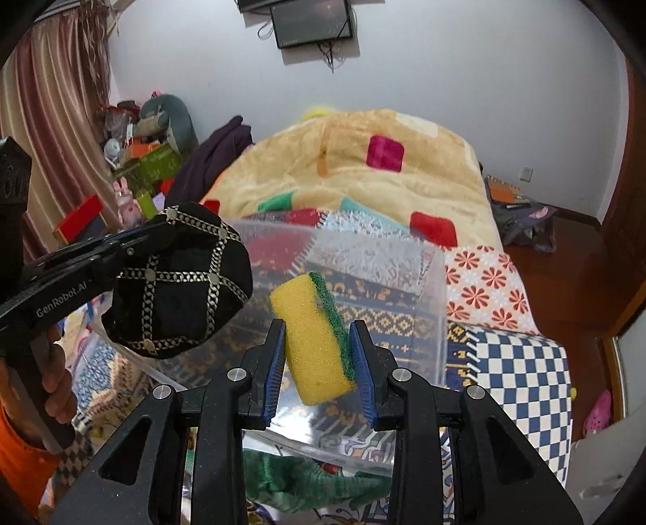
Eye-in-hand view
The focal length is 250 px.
The depth of the surface at 411,335 is 203 mm.
The photo places the surface at 200,118 at a depth of 1345 mm.
Looking through the camera, the surface at 498,386 is about 152 mm away.
Of the surface at 302,459 and the surface at 433,356, the one with the larger depth is the surface at 433,356.
The camera sees the surface at 125,117 at a depth of 1180 mm.
The z-distance from the camera to the surface at 434,143 is 510 mm.
